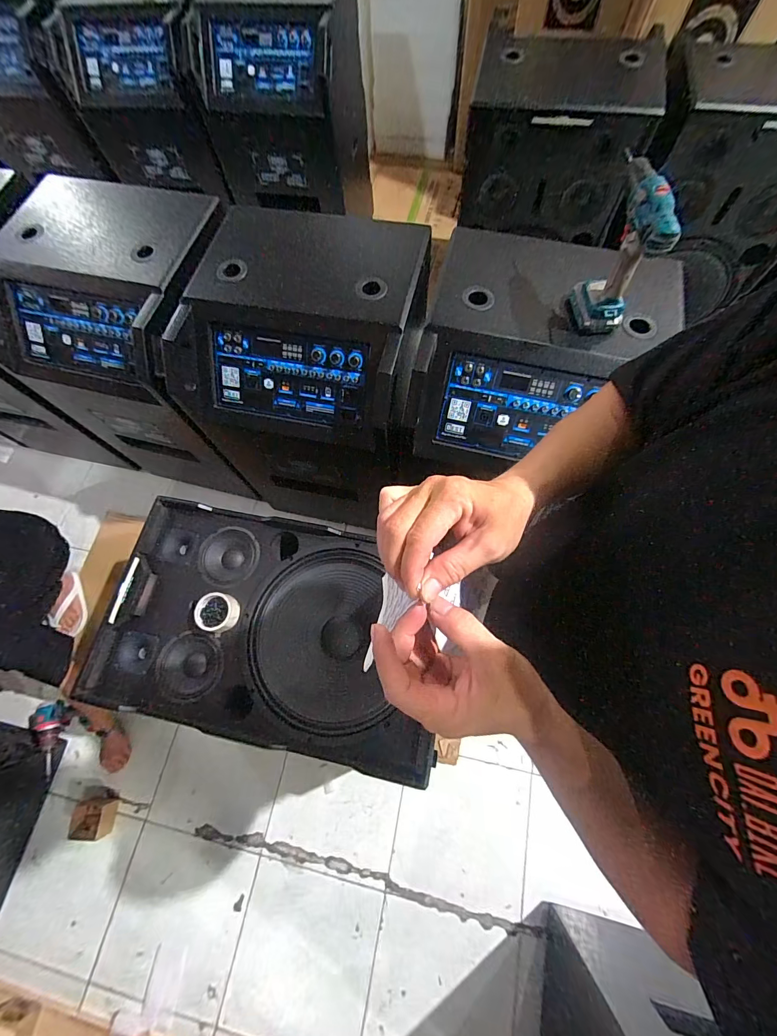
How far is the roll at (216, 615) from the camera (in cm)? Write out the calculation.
Opposite edges: (193, 613), (240, 613)
Actual span ≈ 11.5 cm
Span in pixels = 240 - 193 = 47 px
Focal length ≈ 380 px
Depth = focal length × actual span / span in pixels = 380 × 11.5 / 47 = 93.0 cm
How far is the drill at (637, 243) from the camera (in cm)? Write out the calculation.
Opposite edges: (651, 165), (580, 334)
Actual span ≈ 33.1 cm
Span in pixels = √((651 - 580)² + (334 - 165)²) = 183 px
Depth = focal length × actual span / span in pixels = 380 × 33.1 / 183 = 68.7 cm
